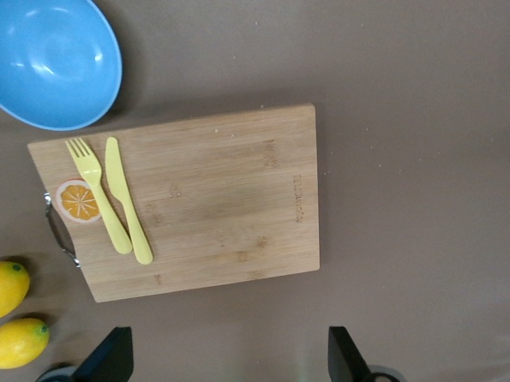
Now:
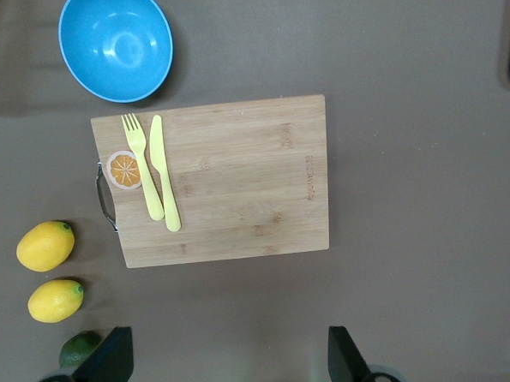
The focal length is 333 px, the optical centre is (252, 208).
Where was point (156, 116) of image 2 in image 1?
[110, 139]
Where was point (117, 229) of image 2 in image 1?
[78, 263]
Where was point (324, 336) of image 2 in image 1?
[314, 348]
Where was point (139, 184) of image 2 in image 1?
[98, 216]
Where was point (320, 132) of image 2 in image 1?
[309, 148]
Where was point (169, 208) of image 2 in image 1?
[137, 240]
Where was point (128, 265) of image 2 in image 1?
[97, 300]
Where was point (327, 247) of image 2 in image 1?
[317, 267]
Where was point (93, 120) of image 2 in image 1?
[30, 145]
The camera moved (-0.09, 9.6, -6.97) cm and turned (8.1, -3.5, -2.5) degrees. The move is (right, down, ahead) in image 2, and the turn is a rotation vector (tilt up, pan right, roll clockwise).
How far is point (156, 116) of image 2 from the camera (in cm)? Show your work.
In image 1: (110, 139)
Lens distortion: small
Without the rotation = (110, 139) rotated by (-8.1, 3.5, 2.5) degrees = (138, 183)
Disparity in y = 183 - 116 = 67 px
Pixels from centre = 183 - 208 = -25 px
Depth = (focal length * move down - pixels from centre * move ahead) / disparity = (333 * 9.6 - (-25) * (-6.97)) / 67 = (3196.8 - 174.25) / 67 = 3022.55 / 67 = 45.1 cm
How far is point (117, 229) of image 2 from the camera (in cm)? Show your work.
In image 1: (78, 263)
Lens distortion: small
Without the rotation = (78, 263) rotated by (-8.1, 3.5, 2.5) degrees = (95, 303)
Disparity in y = 303 - 229 = 74 px
Pixels from centre = 303 - 208 = 95 px
Depth = (focal length * move down - pixels from centre * move ahead) / disparity = (333 * 9.6 - 95 * (-6.97)) / 74 = (3196.8 - (-662.15)) / 74 = 3858.95 / 74 = 52.1 cm
